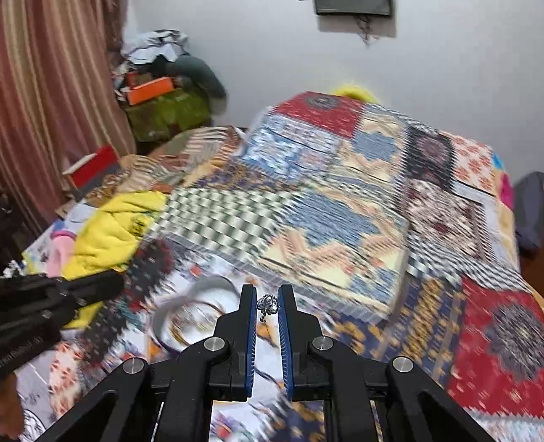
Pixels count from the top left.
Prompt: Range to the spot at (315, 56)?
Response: Looks like 122.6 cm.

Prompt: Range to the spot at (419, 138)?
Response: Looks like 59.7 cm.

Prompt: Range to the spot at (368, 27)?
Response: Looks like 97.9 cm.

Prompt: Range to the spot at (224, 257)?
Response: Looks like 32.8 cm.

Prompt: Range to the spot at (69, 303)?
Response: Looks like 11.4 cm.

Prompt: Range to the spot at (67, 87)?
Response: Looks like 117.7 cm.

